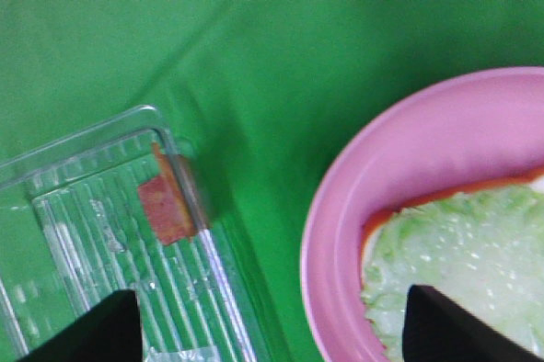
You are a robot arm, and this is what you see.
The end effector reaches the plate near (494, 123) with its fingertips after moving 118 mm to the right, 26 mm up and 132 mm forward.
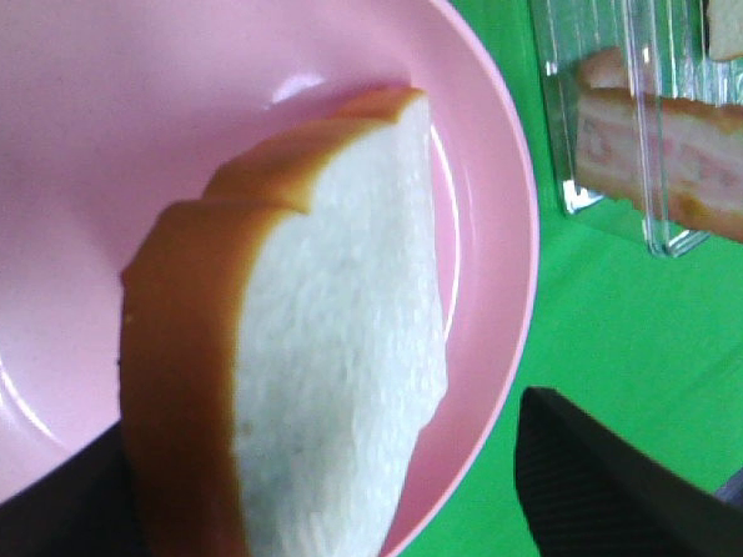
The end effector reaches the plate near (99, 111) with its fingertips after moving 61 mm to the left, 55 mm up and 58 mm forward.
